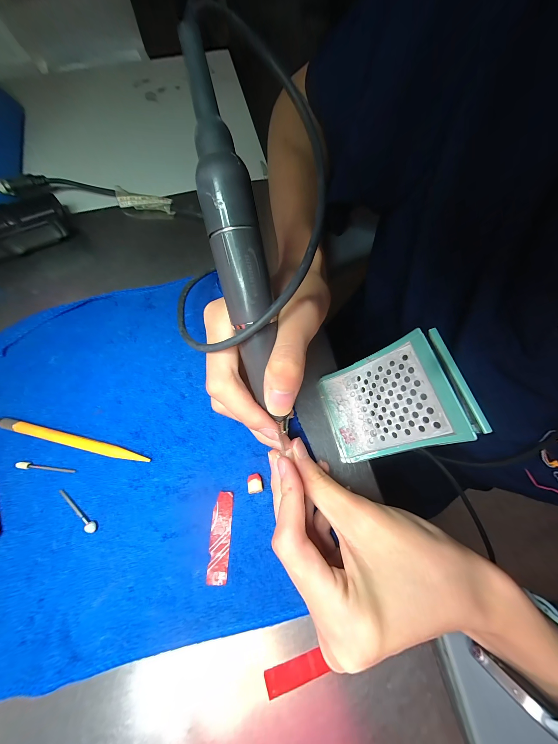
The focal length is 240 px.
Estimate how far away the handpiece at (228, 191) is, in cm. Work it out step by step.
Edge pixels: (181, 26), (265, 369)
Real size: about 18.1 cm
Size in the image = sqrt((265 - 181)^2 + (369 - 26)^2) = 353 px
Depth = focal length * real size / size in the image = 240 * 18.1 / 353 = 12.3 cm
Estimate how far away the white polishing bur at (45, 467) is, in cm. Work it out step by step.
Edge pixels: (14, 464), (75, 470)
Real size: about 4.8 cm
Size in the image = sqrt((75 - 14)^2 + (470 - 464)^2) = 61 px
Depth = focal length * real size / size in the image = 240 * 4.8 / 61 = 18.9 cm
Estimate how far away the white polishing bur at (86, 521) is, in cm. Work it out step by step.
Edge pixels: (59, 492), (97, 530)
Real size: about 4.0 cm
Size in the image = sqrt((97 - 59)^2 + (530 - 492)^2) = 54 px
Depth = focal length * real size / size in the image = 240 * 4.0 / 54 = 17.8 cm
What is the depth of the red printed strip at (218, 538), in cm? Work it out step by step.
Edge pixels: (224, 491), (216, 586)
Real size: about 7.0 cm
Size in the image = sqrt((224 - 216)^2 + (586 - 491)^2) = 95 px
Depth = focal length * real size / size in the image = 240 * 7.0 / 95 = 17.7 cm
